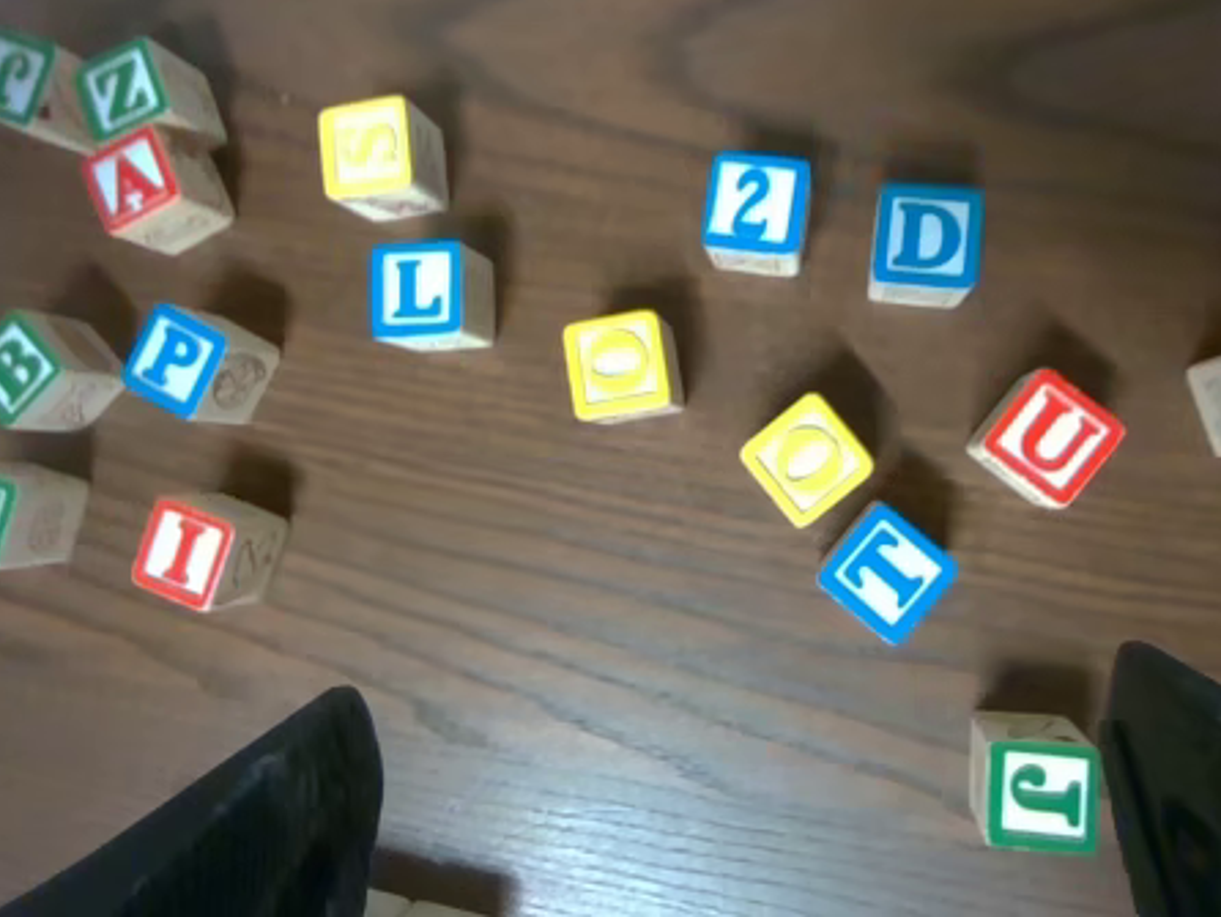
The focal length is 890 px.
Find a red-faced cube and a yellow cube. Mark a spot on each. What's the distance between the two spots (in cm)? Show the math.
Red-faced cube: pixel (1047, 436), depth ≈ 25.4 cm
Yellow cube: pixel (806, 455), depth ≈ 26.2 cm
Offset in the image plane ≈ 6.8 cm
Depth offset = 26.2 - 25.4 = 0.8 cm
Straight-line distance = √(offset in the image plane² + depth offset²) = √(6.8² + 0.8²) = 6.8 cm
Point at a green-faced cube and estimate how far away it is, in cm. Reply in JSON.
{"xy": [45, 368], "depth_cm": 29.5}
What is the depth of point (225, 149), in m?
0.325
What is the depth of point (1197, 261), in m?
0.280
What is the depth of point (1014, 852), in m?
0.276
